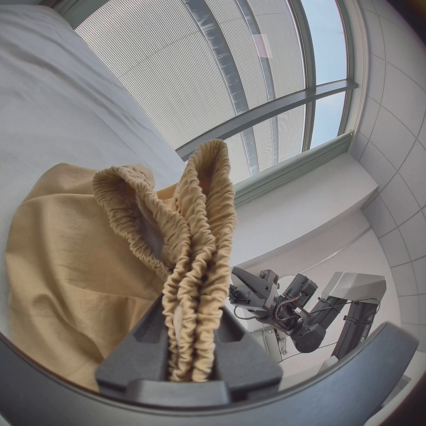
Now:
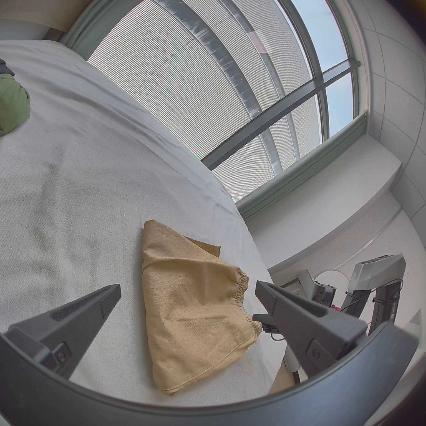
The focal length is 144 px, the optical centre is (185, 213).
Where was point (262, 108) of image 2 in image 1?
[249, 108]
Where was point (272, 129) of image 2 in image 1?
[256, 130]
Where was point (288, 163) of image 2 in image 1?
[265, 167]
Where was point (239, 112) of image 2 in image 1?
[226, 109]
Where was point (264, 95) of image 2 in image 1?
[254, 97]
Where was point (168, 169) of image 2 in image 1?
[124, 148]
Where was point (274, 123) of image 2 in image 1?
[258, 124]
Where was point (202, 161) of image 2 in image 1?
[176, 150]
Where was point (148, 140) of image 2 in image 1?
[108, 114]
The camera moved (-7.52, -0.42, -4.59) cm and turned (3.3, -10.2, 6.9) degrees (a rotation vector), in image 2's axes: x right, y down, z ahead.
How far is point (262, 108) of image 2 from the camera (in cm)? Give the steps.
In image 1: (249, 108)
Lens distortion: too large to triangulate
Depth by eye ≈ 109.8 cm
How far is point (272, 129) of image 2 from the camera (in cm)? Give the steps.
In image 1: (256, 130)
Lens distortion: too large to triangulate
Depth by eye ≈ 118.7 cm
